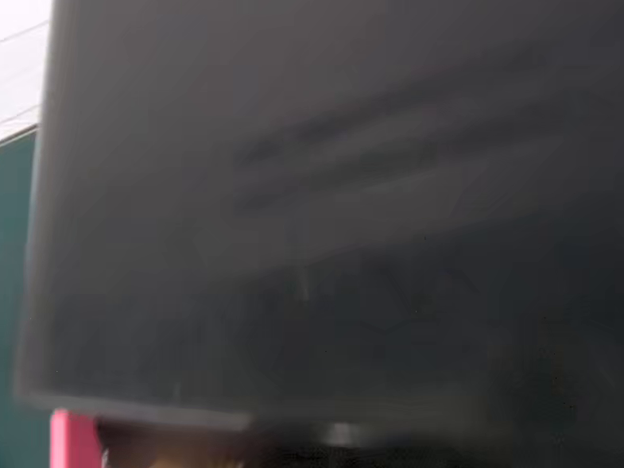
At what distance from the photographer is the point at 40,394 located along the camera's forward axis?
0.373 feet

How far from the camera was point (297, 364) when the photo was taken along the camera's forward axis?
0.334ft

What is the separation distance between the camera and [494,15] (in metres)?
0.11

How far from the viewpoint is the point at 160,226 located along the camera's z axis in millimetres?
116

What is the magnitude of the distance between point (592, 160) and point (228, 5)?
77 millimetres

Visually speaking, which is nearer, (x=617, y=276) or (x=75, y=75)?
(x=617, y=276)

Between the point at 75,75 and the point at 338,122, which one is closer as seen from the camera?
the point at 338,122

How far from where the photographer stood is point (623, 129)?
0.332 ft

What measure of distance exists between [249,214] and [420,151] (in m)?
0.03

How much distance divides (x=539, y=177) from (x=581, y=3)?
2.9 cm

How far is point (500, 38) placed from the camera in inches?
4.34

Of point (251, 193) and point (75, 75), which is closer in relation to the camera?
point (251, 193)

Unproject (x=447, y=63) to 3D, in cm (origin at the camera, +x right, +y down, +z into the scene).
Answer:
(2.3, -2.9, 11.2)

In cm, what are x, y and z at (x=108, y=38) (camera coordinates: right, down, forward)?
(-5.3, -4.8, 13.4)

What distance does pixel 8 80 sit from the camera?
1.232 ft

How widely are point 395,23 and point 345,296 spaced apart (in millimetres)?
51

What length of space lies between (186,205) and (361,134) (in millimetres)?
38

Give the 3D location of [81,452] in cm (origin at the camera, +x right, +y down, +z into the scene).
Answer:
(-6.1, 5.5, 13.0)

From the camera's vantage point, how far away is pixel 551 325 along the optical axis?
0.313 feet

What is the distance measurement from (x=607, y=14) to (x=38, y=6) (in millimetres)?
328

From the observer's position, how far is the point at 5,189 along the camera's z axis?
40.4 centimetres
